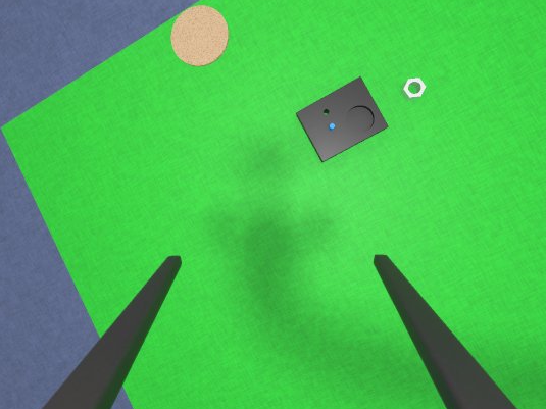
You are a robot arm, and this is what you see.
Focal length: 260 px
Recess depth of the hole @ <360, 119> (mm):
7 millimetres
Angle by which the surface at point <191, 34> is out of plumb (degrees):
90 degrees
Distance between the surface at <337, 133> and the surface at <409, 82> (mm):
122 millimetres
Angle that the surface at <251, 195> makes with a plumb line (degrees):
90 degrees
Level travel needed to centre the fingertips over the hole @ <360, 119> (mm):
158 millimetres
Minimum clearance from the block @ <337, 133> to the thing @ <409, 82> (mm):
44 millimetres
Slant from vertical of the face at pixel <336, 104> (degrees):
90 degrees
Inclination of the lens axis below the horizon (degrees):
81 degrees
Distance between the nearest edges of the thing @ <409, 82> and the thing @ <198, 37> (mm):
271 millimetres
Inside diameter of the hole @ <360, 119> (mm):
39 millimetres
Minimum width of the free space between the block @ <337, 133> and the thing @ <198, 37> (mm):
153 millimetres
